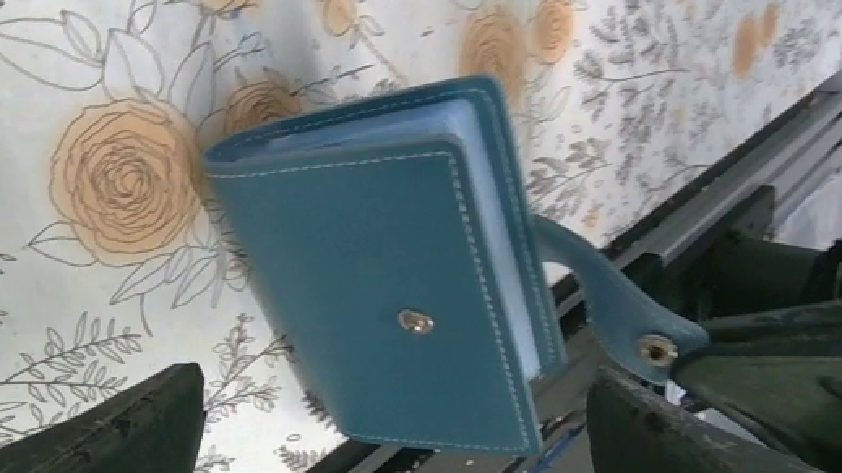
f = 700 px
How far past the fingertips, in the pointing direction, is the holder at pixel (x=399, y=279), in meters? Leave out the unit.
0.032

